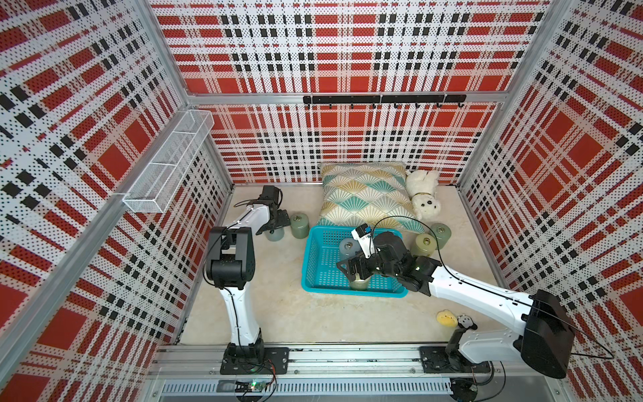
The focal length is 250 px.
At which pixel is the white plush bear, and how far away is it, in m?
(422, 186), 1.103 m
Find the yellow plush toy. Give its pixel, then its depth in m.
(445, 317), 0.811 m
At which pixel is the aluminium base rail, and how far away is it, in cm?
(303, 358), 76.8 cm
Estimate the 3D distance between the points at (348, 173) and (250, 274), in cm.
62.3
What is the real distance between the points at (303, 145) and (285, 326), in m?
0.747
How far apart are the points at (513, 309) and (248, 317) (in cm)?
58.1
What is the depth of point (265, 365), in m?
0.736
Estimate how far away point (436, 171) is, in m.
1.227
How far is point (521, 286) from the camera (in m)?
0.893
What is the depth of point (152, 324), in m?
0.756
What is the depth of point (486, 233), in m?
1.092
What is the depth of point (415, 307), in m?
0.858
